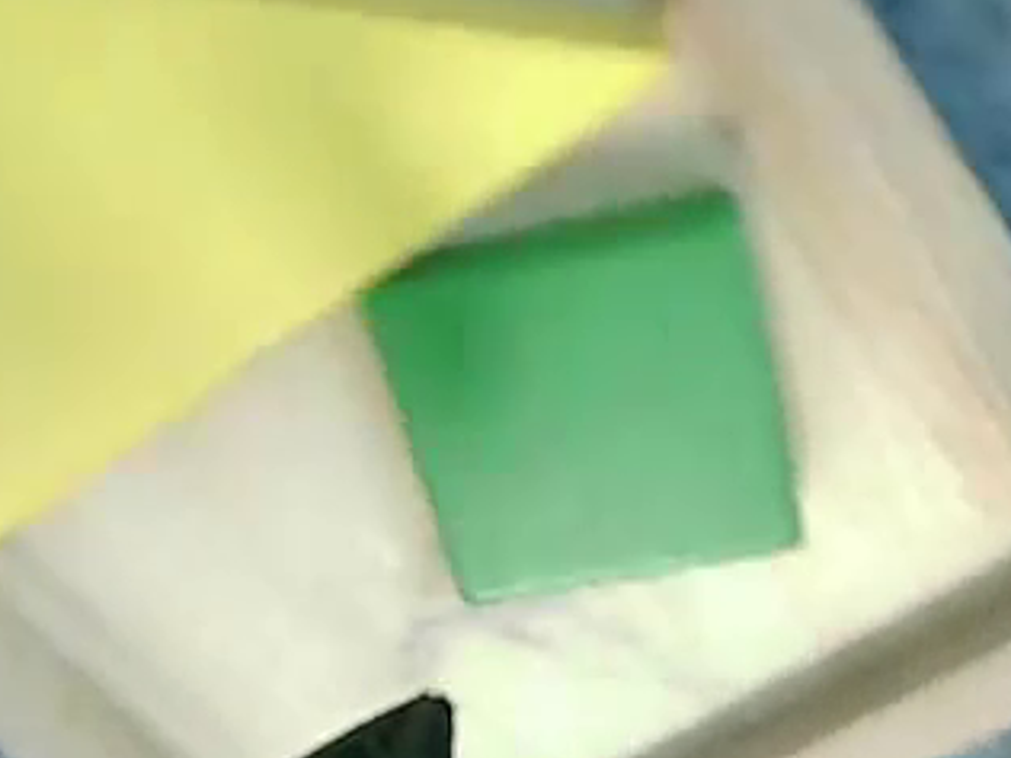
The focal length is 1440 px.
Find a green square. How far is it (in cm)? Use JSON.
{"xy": [583, 375], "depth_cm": 13.1}
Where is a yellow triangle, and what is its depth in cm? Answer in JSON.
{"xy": [119, 161], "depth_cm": 12.0}
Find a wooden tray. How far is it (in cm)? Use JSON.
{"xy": [241, 593], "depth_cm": 15.7}
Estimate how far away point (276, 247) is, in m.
0.126
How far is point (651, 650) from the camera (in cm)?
15.8
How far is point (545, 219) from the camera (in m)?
0.134
